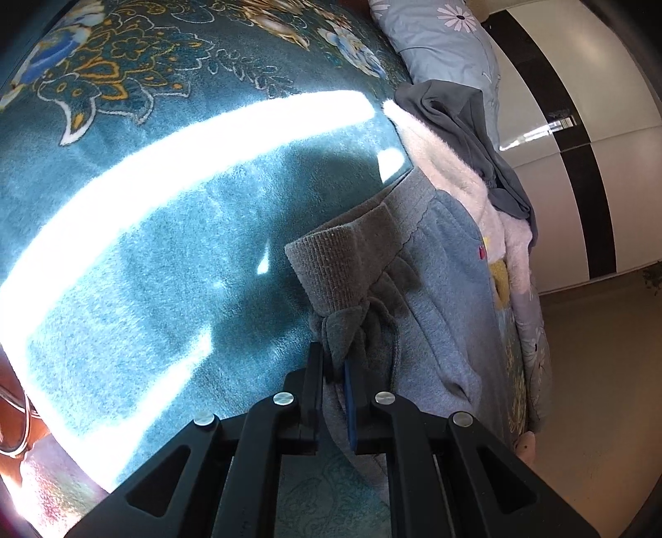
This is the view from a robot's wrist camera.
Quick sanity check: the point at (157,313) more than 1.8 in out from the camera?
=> yes
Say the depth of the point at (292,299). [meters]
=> 0.148 m
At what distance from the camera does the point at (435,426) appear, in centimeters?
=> 6.6 cm
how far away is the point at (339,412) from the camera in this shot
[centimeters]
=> 13.3 cm
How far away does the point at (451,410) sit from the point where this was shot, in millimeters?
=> 181 mm
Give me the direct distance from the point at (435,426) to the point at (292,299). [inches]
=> 4.1 in
